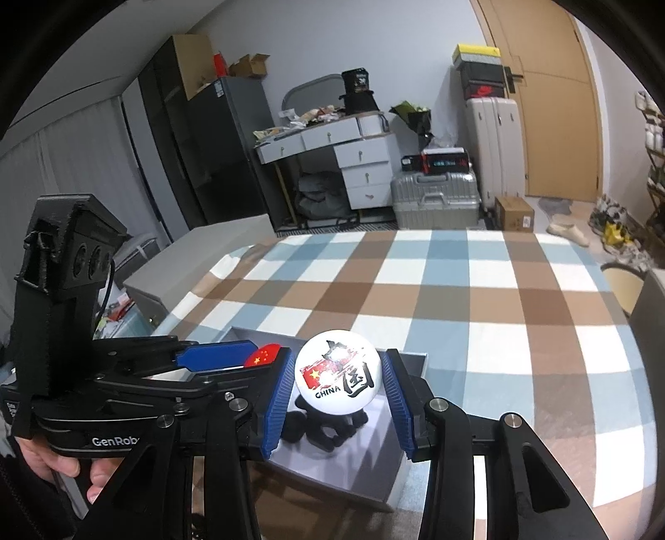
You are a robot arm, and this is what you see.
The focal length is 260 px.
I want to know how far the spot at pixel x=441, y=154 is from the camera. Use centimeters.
approximately 107.8 cm
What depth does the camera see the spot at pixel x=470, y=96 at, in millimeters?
approximately 1050 mm
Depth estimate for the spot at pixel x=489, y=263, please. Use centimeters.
approximately 31.2 cm
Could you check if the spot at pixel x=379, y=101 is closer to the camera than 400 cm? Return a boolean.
true
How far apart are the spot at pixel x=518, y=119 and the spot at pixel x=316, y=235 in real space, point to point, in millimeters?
approximately 1337 mm
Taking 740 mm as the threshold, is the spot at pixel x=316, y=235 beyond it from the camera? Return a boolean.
false
